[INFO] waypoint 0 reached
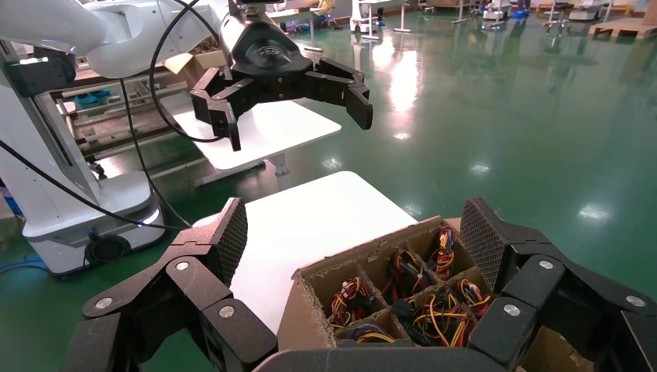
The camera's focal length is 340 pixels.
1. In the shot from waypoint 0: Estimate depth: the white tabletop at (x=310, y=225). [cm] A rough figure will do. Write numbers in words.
Ninety-six centimetres.
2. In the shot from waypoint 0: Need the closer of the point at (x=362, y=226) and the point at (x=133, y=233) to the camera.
The point at (x=362, y=226).
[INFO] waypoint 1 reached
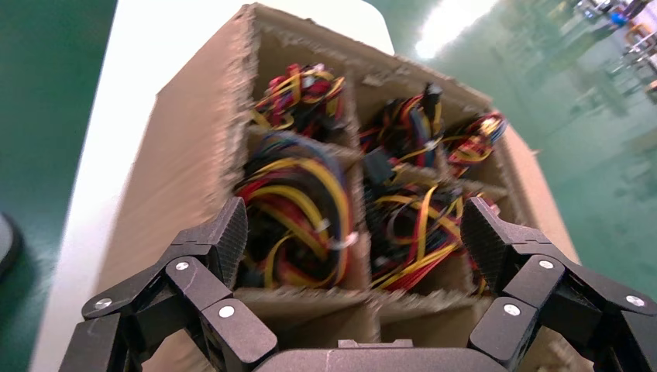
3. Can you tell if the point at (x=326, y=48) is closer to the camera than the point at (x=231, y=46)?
Nope.
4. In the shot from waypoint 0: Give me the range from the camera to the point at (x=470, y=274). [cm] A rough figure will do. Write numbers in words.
Forty-six centimetres.
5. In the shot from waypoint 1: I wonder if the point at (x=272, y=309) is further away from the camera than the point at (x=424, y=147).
Nope.
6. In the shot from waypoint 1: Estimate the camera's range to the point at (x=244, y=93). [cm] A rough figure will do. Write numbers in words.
Twenty centimetres.
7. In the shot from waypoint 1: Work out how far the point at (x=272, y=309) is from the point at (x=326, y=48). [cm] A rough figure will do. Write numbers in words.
Twenty centimetres.
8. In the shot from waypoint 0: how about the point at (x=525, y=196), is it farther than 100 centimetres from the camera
Yep.
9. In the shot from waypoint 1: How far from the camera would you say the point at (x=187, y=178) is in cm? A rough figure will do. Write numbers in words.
Nineteen centimetres.
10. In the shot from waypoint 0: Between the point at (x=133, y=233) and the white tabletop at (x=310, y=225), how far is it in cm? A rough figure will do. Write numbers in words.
One hundred forty-one centimetres.
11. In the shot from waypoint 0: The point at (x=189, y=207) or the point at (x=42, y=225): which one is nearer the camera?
The point at (x=42, y=225).
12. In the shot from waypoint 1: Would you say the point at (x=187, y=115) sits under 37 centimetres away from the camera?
Yep.
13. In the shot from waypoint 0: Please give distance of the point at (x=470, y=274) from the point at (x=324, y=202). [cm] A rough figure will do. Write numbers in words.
Sixty-three centimetres.
